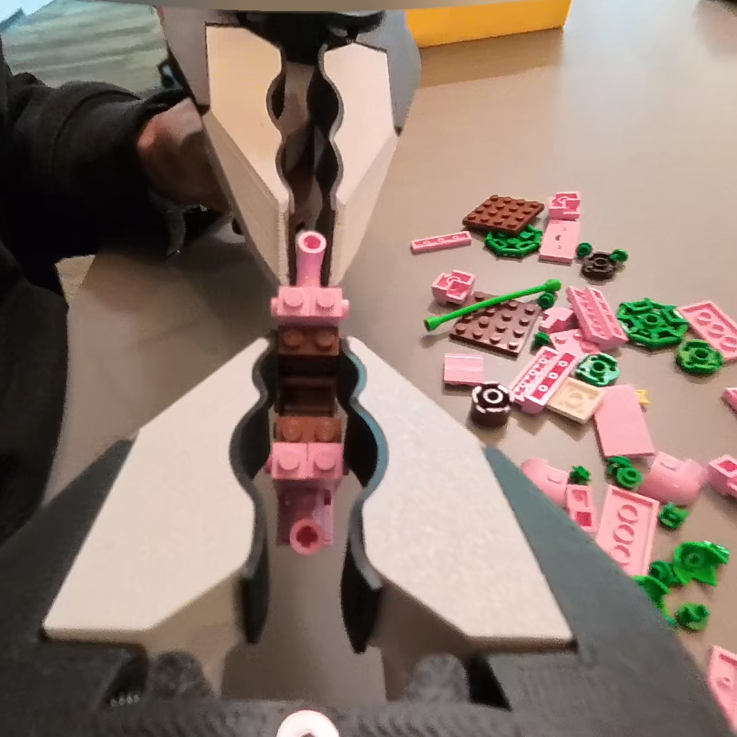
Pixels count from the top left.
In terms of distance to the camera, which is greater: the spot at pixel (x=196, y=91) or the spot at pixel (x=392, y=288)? The spot at pixel (x=392, y=288)
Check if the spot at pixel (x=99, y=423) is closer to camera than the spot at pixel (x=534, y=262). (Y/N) Y
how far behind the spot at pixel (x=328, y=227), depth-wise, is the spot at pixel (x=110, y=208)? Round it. About 6 inches
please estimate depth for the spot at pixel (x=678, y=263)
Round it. About 11 inches
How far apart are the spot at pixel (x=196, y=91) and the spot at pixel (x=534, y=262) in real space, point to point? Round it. About 7 inches
